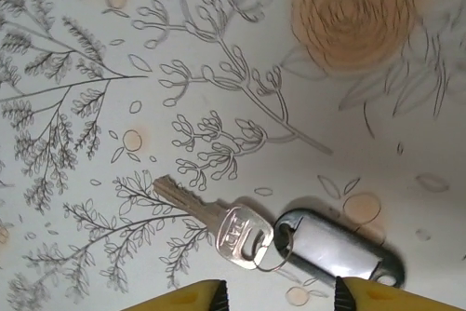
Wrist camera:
Query: To push the silver key at (x=219, y=223) away from the black tag at (x=340, y=251), should I put my hand on the right or left side of the silver key at (x=219, y=223), as seen from the camera?
Result: right
Query: Facing the camera, which way do I nudge the black tag at (x=340, y=251) so it gets nearer the silver key at (x=219, y=223), my left or right?
Result: right
